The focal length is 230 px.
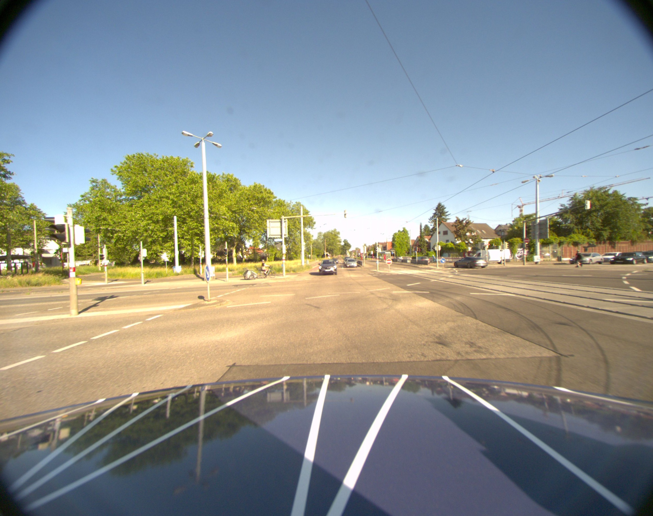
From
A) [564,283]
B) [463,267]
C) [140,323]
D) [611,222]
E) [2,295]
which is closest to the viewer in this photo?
[140,323]

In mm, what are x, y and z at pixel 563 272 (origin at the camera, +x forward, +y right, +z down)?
(18590, 19103, 963)

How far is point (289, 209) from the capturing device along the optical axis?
206 ft

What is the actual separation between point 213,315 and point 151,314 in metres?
2.34

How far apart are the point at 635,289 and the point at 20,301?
29961 millimetres

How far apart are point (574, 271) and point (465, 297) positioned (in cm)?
1802

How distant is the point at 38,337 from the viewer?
18.2 ft

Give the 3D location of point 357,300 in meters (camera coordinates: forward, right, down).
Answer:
(9.08, 1.18, 1.58)

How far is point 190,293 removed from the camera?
42.6ft

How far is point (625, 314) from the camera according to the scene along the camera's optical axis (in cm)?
604

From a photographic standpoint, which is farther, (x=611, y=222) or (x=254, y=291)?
(x=611, y=222)

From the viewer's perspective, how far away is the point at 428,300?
340 inches

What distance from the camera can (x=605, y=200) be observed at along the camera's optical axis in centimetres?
4681

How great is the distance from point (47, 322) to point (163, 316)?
3.13m

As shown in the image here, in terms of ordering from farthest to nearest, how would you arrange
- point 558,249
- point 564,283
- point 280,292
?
1. point 558,249
2. point 564,283
3. point 280,292

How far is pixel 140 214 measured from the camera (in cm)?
3477

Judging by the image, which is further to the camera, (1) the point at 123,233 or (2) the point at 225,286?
(1) the point at 123,233

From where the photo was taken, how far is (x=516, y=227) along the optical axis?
57.8 m

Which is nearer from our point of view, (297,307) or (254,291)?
(297,307)

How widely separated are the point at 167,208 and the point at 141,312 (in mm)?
28502

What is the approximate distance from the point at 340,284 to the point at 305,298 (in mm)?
5395

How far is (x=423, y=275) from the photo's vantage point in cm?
1980

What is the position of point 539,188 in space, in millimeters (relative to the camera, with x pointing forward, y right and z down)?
(32392, 29917, -10210)
